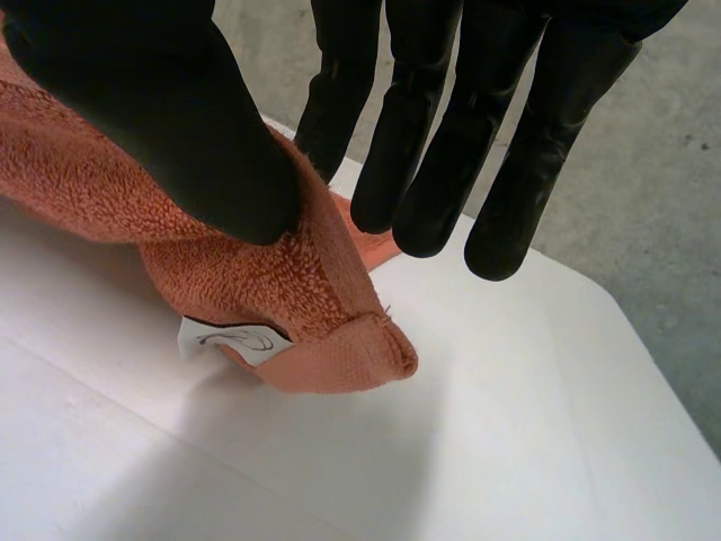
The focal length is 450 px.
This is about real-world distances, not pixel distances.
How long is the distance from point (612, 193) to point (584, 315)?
7.44 inches

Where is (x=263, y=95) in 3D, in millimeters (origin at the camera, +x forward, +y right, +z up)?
(661, -140, 256)

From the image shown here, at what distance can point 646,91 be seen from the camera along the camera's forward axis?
0.54m

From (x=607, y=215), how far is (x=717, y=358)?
0.27 meters

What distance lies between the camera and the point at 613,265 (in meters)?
0.62

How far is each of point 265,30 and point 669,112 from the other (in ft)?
1.77

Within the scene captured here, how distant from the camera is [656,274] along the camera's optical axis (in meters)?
0.60

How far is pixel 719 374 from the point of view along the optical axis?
63.0 centimetres

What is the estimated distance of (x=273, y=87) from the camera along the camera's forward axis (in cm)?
65.3

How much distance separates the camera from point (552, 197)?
1.993ft

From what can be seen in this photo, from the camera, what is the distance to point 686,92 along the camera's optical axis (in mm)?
526

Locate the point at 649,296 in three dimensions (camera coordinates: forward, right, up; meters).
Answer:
(0.618, 0.411, -0.042)

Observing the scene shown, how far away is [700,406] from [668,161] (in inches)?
14.68

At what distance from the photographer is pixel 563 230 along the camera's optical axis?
24.31 inches

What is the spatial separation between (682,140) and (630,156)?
58 mm

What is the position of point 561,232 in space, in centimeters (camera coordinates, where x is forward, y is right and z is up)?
(61.9, 28.7, 4.8)

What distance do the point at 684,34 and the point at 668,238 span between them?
246 mm

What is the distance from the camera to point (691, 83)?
0.52 m
